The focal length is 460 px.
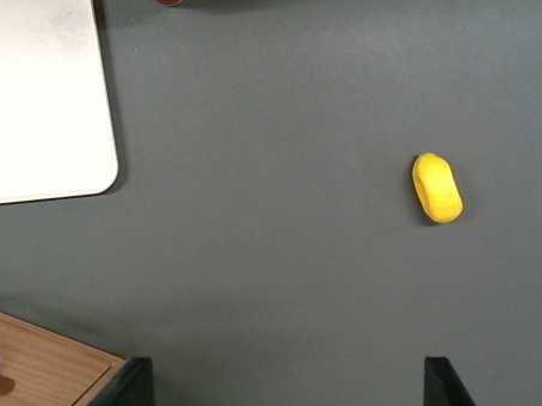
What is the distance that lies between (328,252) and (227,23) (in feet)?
0.996

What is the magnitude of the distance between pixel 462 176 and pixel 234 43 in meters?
0.320

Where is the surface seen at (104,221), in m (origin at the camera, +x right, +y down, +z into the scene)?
(-0.208, 0.023, 0.597)

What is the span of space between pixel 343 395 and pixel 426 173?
12.28 inches

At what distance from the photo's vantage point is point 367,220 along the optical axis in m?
0.567

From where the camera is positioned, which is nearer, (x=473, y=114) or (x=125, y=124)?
(x=473, y=114)

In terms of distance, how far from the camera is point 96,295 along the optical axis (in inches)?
24.01

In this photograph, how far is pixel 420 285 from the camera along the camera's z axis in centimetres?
57.1

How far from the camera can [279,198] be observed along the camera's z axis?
1.883 feet

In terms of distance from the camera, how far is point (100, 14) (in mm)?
567

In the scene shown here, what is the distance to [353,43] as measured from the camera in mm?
543

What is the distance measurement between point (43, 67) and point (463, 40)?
19.94 inches

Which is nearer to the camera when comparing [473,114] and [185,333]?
[473,114]

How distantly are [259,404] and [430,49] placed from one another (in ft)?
1.643

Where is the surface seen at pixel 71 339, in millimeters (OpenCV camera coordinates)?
(-259, 179, 620)

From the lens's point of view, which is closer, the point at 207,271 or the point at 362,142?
the point at 362,142

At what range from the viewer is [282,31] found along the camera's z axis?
21.62 inches

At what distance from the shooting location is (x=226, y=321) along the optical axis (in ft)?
1.965

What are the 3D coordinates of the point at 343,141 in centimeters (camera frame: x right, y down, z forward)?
(8.9, -7.5, 55.8)

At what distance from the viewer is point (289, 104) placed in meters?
0.559

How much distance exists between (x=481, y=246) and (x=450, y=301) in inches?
3.18
